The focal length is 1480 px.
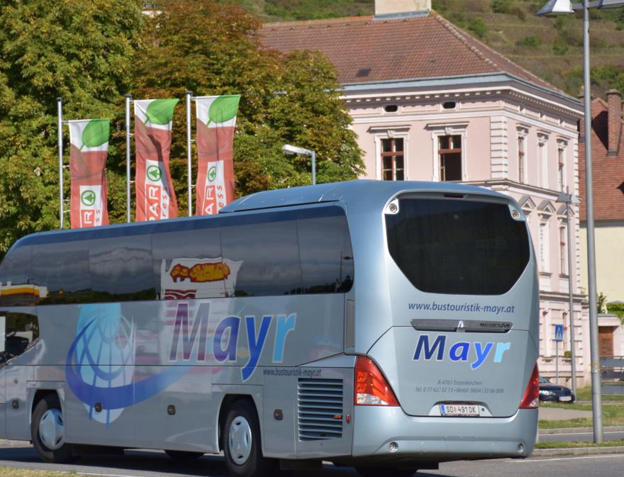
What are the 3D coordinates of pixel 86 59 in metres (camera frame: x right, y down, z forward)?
(-7.63, -6.06, 50.23)

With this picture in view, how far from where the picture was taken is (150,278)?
69.3ft

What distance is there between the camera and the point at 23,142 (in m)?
49.2

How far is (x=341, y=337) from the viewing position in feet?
57.7

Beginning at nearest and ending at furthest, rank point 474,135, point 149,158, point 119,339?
point 119,339, point 149,158, point 474,135

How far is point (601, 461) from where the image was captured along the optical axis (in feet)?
73.4

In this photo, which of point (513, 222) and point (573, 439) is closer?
point (513, 222)

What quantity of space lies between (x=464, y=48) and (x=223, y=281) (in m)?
50.2

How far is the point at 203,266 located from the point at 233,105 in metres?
18.5

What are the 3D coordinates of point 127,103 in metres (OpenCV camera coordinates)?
(-5.78, -4.23, 46.55)

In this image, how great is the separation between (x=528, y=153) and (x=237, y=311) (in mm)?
51537

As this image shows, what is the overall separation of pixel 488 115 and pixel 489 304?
4951 cm

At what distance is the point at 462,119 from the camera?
6719 cm

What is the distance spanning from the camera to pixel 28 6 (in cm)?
4959

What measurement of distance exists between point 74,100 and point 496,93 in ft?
76.4

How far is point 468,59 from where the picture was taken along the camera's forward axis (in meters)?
67.6

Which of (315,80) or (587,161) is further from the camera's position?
(315,80)

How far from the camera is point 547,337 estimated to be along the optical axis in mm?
69024

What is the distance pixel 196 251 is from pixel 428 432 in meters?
4.67

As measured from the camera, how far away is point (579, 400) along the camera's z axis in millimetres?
57954

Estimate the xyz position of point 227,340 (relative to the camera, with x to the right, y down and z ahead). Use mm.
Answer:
(-1126, 1356, 19692)

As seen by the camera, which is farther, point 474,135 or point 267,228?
point 474,135

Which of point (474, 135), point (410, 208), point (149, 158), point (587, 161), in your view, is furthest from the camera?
point (474, 135)
